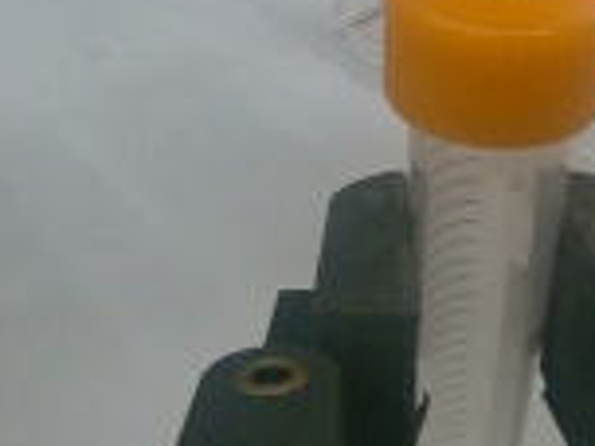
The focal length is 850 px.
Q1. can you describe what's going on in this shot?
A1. a clear tube with an orange screw-on style lid sits between two dark gripper jaws. behind it is a plain pale grey-white surface, with part of something clear peeking in at the top edge.

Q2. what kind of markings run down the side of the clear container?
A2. it has a column of thin, dark curved lines, like graduation marks.

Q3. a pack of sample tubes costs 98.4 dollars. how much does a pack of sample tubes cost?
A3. a pack of sample tubes costs 98.4 dollars.

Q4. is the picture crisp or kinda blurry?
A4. kinda blurry and low-res

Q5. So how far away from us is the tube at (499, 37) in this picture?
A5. 6.1 cm

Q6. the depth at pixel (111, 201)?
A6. 29.0 cm

